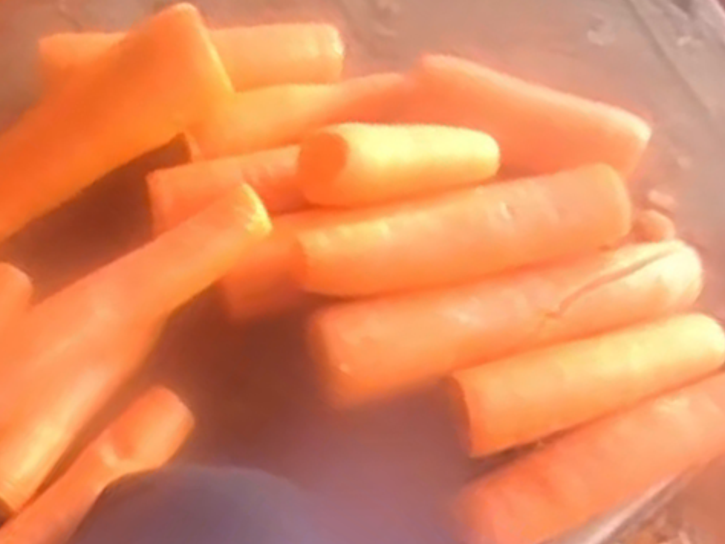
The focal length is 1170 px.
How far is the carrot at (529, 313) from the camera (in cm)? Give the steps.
Opposite edges: (316, 367), (704, 270)
True span ≈ 21.1 cm
Span in the image = sqrt((704 - 316)^2 + (367 - 270)^2) = 400 px
Distance = focal length * true span / span in the image = 1170 * 21.1 / 400 = 61.7 cm
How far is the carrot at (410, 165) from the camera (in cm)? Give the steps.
Opposite edges: (296, 165), (500, 165)
True span ≈ 11.0 cm
Span in the image = 500 - 296 = 204 px
Distance = focal length * true span / span in the image = 1170 * 11.0 / 204 = 63.1 cm
